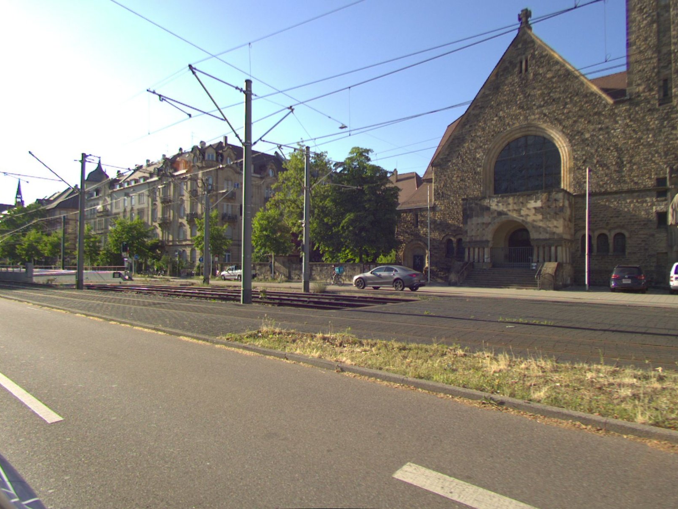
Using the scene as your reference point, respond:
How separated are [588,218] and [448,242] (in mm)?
13451

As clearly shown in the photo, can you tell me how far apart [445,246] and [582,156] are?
12852 mm

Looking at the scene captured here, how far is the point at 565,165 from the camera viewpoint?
3315 cm

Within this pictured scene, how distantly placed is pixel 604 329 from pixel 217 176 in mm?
62461

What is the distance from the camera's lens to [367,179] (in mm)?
38041

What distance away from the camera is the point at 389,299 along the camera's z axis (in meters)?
17.4

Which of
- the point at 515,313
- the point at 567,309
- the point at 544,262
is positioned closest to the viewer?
the point at 515,313

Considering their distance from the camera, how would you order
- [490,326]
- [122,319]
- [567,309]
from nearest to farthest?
[490,326] → [122,319] → [567,309]

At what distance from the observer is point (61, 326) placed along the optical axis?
9.47m

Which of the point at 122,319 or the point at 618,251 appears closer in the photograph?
the point at 122,319

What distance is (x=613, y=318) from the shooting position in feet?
35.1

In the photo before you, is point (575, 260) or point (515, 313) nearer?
point (515, 313)

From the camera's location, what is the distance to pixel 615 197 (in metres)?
30.8

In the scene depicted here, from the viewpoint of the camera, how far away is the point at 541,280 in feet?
96.1

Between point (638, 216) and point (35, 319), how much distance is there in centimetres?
3481

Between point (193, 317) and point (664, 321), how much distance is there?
11.5m

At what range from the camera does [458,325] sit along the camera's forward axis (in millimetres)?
9154

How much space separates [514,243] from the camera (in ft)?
114

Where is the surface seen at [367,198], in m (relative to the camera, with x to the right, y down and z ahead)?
(2.51, -4.75, 37.00)

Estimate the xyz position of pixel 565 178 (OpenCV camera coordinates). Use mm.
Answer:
(17569, -5702, 33162)

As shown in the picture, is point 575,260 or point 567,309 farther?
point 575,260

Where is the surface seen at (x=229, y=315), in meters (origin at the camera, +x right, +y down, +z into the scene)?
(-2.84, 1.53, 10.91)

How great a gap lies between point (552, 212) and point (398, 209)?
50.5 ft
